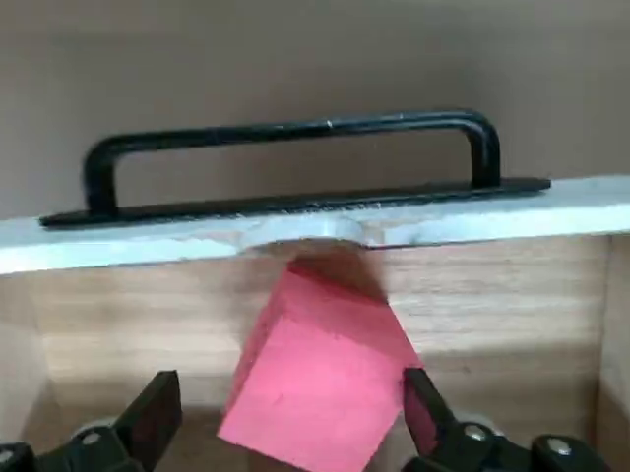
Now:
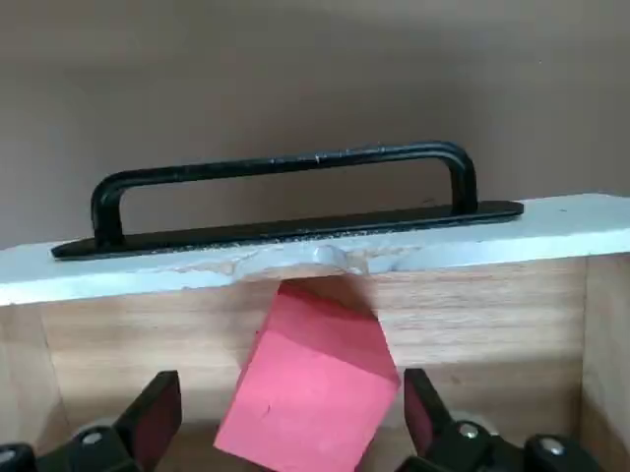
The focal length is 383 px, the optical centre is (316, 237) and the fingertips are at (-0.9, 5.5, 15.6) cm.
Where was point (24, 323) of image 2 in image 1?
[11, 298]
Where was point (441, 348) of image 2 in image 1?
[454, 336]
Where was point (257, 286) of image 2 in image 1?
[262, 266]
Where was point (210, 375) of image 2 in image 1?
[211, 359]
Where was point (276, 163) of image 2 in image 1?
[285, 129]
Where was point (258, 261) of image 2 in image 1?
[264, 232]
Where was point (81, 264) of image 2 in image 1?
[71, 233]
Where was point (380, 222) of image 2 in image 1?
[396, 195]
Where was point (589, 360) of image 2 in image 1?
[607, 349]
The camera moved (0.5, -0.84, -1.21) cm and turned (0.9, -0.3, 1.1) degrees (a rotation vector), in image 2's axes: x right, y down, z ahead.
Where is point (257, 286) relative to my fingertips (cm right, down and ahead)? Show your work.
Match in image 1: (262, 266)
Lens distortion: small
Corrected for the turn = (262, 266) rotated by (-0.9, 0.3, -1.1) degrees = (265, 273)
Disparity in y = 273 - 286 = -13 px
Pixels from centre = 273 - 237 = 36 px
Depth = (focal length · move down - pixels from centre · move ahead) / disparity = (383 · (-0.84) - 36 · (-1.21)) / (-13) = (-321.72 - (-43.56)) / (-13) = -278.16 / (-13) = 21.4 cm
Right of the camera = (x - centre x) · depth / focal length = (257 - 316) · 21.4 / 383 = -3.3 cm
Down from the camera = (y - centre y) · depth / focal length = (286 - 237) · 21.4 / 383 = 2.7 cm
From the fingertips = (right, down, depth) - fingertips = (-3.3, 2.7, 21.4) - (-0.9, 5.5, 15.6) = (-2.4, -2.8, 5.8) cm
Between the fingers? no
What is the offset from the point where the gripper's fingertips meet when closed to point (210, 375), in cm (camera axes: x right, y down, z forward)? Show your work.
Match in image 1: (211, 359)
Lens distortion: small
Corrected for the turn = (211, 359) rotated by (-0.9, 0.3, -1.1) degrees = (215, 367)
Disparity in y = 367 - 375 = -8 px, too small to triangulate
Depth by eye ≈ 22.3 cm
Right of the camera = (x - centre x) · depth / focal length = (210 - 316) · 22.3 / 383 = -6.2 cm
Down from the camera = (y - centre y) · depth / focal length = (375 - 237) · 22.3 / 383 = 8.0 cm
From the fingertips = (right, down, depth) - fingertips = (-6.2, 8.0, 22.3) - (-0.9, 5.5, 15.6) = (-5.3, 2.5, 6.7) cm
Between the fingers? no
